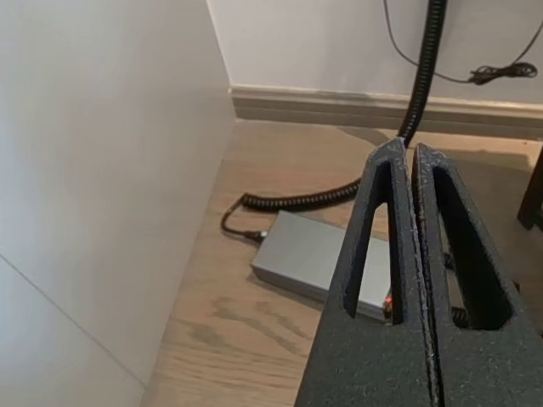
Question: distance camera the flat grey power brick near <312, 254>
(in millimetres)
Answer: 808

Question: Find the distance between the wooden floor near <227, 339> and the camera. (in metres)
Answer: 0.826

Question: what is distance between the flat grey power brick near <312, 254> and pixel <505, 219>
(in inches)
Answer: 12.8

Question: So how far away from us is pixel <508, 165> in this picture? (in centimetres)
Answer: 91.2

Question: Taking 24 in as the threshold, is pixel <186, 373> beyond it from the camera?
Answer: Yes.

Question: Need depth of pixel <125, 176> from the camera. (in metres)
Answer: 0.696

